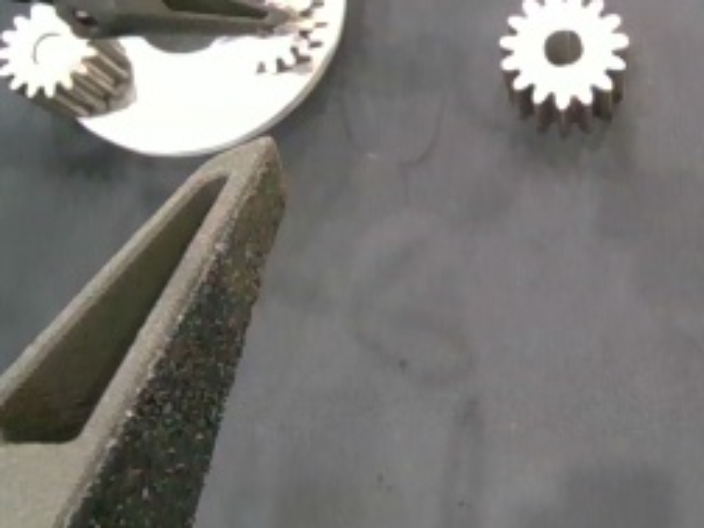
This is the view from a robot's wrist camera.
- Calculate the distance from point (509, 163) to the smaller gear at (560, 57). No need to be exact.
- Roughly 5 centimetres.
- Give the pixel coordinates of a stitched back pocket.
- This photo doesn't show any stitched back pocket.
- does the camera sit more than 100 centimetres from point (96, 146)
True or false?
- False.
